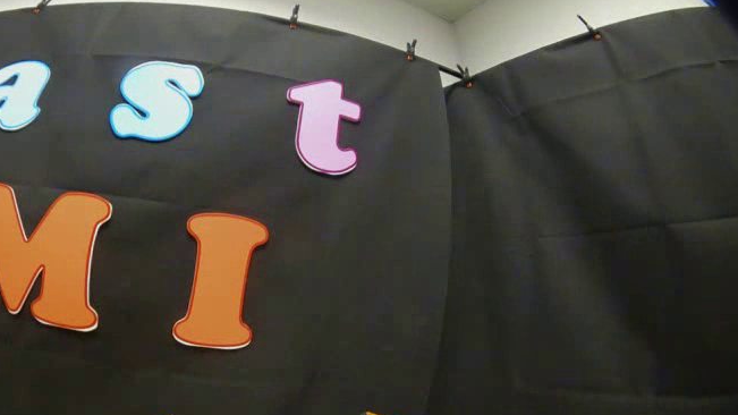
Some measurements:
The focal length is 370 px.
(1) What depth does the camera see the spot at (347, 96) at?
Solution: 103.8 cm
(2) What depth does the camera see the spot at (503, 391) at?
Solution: 70.6 cm
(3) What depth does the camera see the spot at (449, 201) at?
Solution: 109.9 cm
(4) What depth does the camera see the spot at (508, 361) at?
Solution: 75.1 cm
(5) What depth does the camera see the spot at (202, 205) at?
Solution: 69.8 cm
